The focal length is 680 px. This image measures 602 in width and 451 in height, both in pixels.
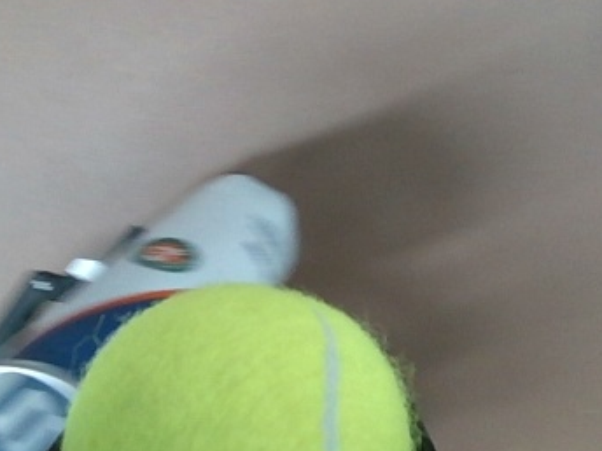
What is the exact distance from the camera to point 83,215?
0.433 meters

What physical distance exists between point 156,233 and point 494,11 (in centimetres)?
20.0

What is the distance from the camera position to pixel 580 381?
0.405 meters

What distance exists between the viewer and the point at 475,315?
1.324ft

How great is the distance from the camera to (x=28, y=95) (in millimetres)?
408

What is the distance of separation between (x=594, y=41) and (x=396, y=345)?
206mm

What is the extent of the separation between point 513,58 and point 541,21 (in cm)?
2.2

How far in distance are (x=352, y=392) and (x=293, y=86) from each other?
27.8cm

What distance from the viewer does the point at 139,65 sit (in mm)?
387

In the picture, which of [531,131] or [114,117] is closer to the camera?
[531,131]

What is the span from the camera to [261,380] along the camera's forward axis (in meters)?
0.114

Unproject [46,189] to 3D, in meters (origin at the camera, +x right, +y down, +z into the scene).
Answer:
(-0.164, -0.023, 0.432)

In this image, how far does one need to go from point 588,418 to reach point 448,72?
0.225 m

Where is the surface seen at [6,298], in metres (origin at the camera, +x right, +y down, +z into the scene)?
(-0.206, 0.050, 0.472)

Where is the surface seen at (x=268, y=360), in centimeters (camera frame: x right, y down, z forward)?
(-0.6, 2.3, 11.7)

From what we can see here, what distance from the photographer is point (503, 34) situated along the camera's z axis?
0.339 m

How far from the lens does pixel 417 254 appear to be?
39.7 centimetres

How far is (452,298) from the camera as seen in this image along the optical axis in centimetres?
40.2

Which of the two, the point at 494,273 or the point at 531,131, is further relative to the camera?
the point at 494,273

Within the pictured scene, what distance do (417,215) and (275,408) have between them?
0.287 m

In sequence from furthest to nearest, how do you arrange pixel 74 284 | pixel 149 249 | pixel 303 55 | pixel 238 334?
pixel 303 55 > pixel 74 284 > pixel 149 249 > pixel 238 334

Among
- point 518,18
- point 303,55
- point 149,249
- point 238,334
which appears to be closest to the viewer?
point 238,334

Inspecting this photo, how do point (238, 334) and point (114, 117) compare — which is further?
point (114, 117)
